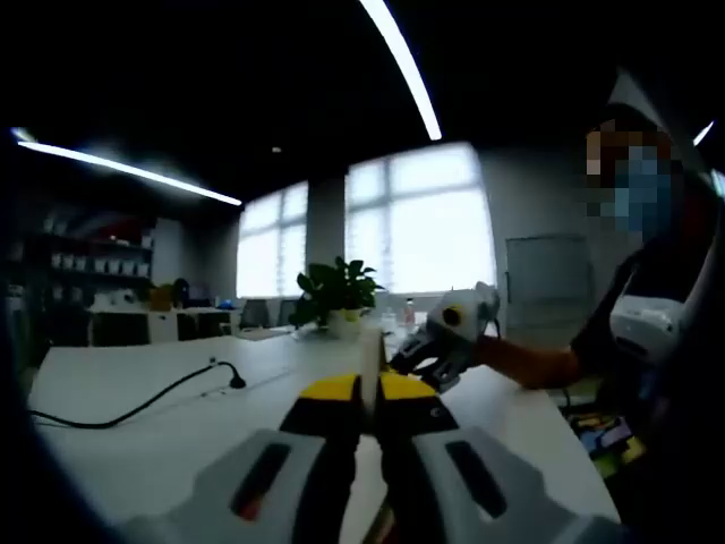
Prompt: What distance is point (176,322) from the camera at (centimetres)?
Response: approximately 194.9 cm

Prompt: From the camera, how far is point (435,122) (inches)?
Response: approximately 79.4 in

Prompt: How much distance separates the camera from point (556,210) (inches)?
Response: approximately 74.0 in

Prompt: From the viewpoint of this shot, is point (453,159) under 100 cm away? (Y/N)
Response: N

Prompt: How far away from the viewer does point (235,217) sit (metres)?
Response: approximately 4.028 m

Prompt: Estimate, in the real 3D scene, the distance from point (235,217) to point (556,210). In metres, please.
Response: approximately 5.102 m

